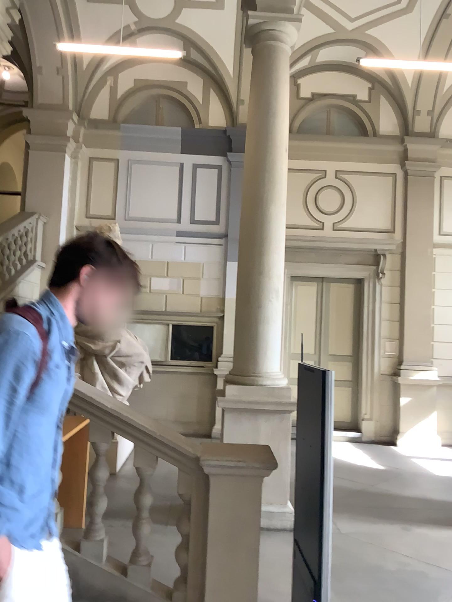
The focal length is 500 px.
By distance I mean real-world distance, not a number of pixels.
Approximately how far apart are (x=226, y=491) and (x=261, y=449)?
0.32 metres

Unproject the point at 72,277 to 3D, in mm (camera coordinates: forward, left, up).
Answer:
(1432, 434, 48)

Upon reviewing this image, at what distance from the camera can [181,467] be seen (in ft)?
9.62

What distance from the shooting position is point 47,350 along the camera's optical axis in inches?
53.3

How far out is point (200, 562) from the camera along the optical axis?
285 centimetres

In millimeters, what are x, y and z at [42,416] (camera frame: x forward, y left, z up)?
(1392, 506, -338)

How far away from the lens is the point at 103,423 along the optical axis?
2912mm

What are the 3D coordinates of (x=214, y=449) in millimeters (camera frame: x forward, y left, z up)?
(2963, 64, -914)

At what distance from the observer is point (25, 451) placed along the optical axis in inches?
52.9

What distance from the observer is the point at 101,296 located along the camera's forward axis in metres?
1.48

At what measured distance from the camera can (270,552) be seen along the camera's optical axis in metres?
4.31

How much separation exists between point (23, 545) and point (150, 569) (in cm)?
315

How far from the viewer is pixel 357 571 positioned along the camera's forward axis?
4.25 m

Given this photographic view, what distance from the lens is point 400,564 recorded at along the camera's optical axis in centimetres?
434
